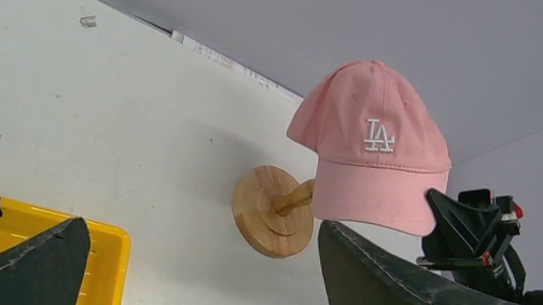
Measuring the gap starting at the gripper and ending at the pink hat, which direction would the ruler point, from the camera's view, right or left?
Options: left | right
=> right
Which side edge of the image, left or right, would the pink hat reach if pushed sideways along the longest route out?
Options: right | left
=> left
